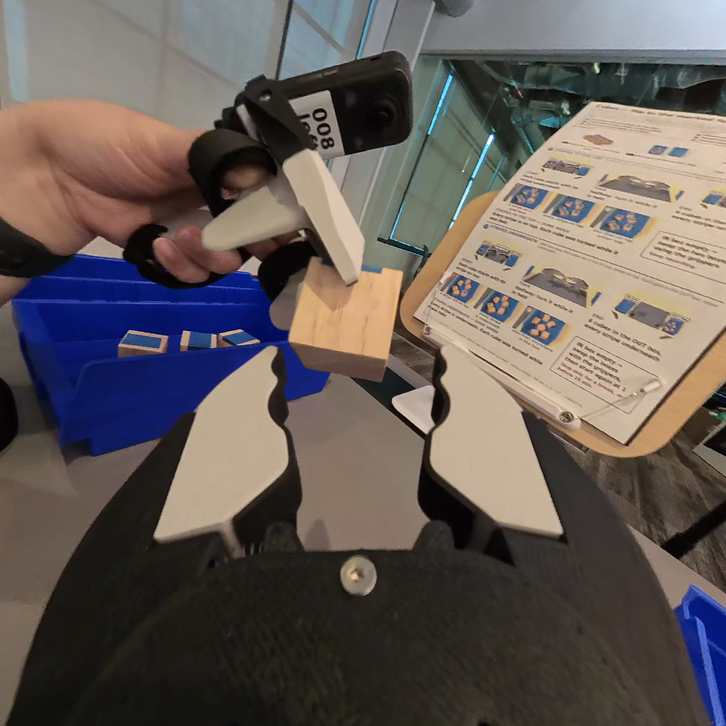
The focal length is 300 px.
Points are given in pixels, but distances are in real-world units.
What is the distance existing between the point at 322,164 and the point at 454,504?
0.127 metres

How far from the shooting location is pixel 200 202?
0.574ft

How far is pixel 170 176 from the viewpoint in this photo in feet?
0.493

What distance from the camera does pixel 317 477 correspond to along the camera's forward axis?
0.314 m

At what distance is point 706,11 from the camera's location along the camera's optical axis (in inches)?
66.69

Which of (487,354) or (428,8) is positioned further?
(428,8)

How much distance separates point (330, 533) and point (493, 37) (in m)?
3.561

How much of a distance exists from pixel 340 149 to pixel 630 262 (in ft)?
1.103

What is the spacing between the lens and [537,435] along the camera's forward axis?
0.083 metres

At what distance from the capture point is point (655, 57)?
1.866 metres

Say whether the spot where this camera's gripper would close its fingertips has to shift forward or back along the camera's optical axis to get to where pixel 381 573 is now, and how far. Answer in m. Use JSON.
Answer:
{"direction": "back", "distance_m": 0.095}

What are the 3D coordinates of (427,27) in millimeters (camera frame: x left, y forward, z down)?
(-547, 2585, -2848)

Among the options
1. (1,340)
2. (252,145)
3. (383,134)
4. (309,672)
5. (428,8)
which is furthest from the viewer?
(428,8)

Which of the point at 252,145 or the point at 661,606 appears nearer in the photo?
the point at 661,606

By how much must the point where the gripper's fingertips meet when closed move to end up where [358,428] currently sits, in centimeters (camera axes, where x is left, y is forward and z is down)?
(0.5, 26.5, 9.4)

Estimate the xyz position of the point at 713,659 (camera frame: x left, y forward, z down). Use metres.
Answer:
(-0.244, 0.212, 0.206)

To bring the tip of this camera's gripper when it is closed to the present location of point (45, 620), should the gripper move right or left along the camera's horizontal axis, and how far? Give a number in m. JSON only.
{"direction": "left", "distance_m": 0.049}

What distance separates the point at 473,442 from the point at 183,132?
18.0 cm

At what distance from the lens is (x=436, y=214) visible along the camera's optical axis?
488.3 centimetres

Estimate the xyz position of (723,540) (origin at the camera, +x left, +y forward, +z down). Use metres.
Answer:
(-2.324, 1.962, 1.143)

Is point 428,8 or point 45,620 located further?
point 428,8

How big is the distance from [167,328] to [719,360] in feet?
2.061

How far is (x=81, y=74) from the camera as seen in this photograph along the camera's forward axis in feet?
5.766

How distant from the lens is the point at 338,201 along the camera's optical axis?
0.388ft

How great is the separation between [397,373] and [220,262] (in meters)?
0.464

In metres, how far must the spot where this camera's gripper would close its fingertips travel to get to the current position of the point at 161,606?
0.112

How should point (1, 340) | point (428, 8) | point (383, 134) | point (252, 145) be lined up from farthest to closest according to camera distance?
1. point (428, 8)
2. point (1, 340)
3. point (383, 134)
4. point (252, 145)
